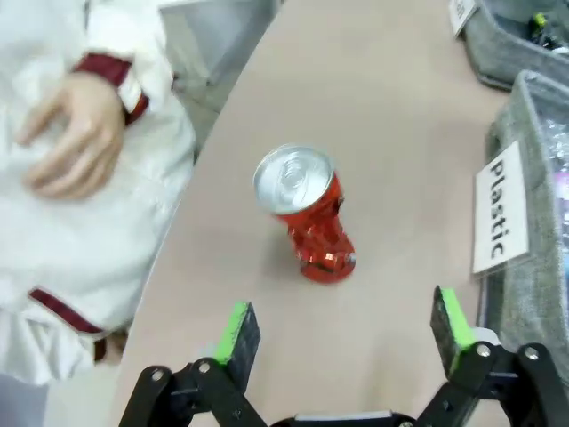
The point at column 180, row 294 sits 30.5 cm from the camera.
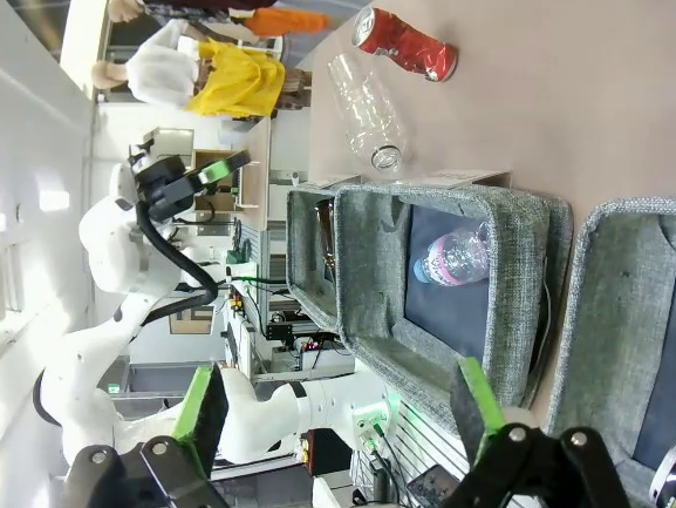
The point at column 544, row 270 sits 32.5 cm from the camera.
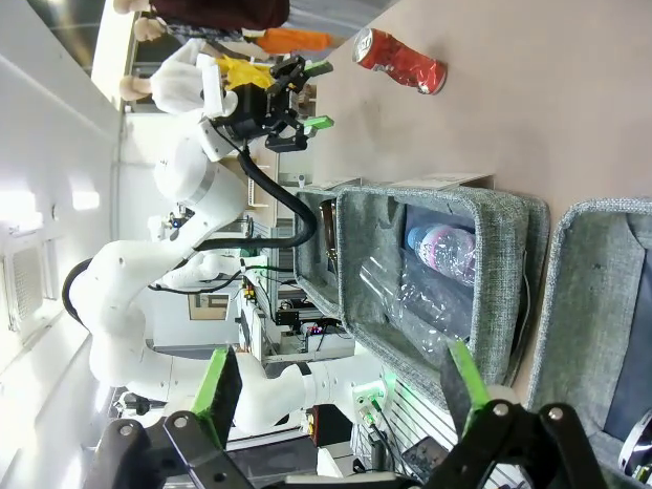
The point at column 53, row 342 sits 259.2 cm from the camera.
